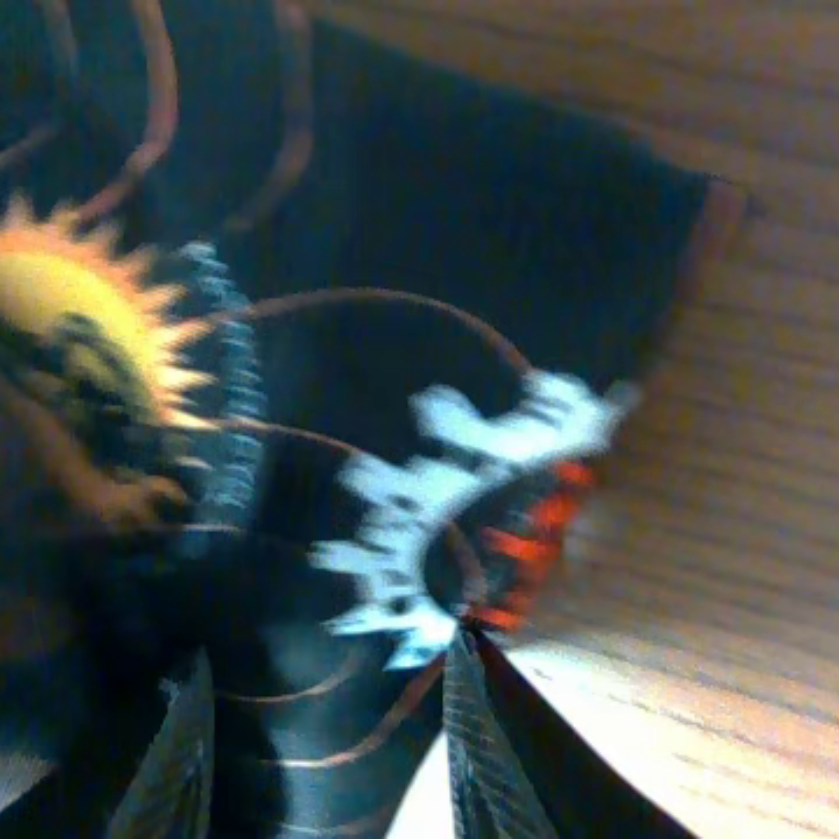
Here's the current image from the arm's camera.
Input: Suppose the sun emblem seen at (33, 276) gets nudged to the right in the picture; would it end up more centred?
Output: yes
Input: If the sun emblem gets towed away from the middle of the image, which side goes last, left or right?
Output: right
